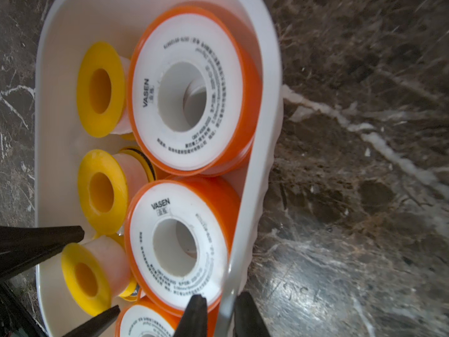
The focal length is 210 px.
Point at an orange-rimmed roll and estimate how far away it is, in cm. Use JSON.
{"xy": [182, 217], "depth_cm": 11.2}
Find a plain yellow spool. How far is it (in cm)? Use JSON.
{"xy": [102, 80], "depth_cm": 14.5}
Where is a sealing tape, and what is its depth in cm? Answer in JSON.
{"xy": [95, 267], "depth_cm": 14.7}
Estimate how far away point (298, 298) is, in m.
0.143
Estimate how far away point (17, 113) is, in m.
0.298
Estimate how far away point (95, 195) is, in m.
0.158
